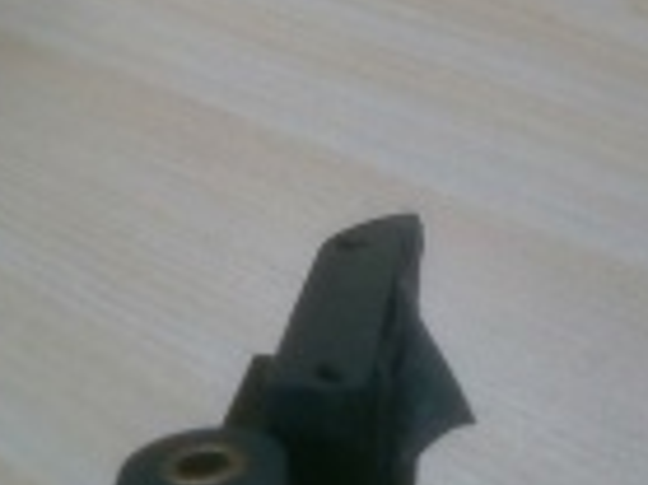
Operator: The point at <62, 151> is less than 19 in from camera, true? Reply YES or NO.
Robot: YES
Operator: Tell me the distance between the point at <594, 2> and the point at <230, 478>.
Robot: 6.2 in
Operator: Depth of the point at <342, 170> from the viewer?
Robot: 7.9 in
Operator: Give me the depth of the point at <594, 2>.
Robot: 7.9 in
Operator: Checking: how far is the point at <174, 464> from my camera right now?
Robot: 2.8 in
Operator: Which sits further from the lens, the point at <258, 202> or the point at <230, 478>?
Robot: The point at <258, 202>
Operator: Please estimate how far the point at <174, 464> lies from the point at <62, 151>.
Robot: 6.7 in
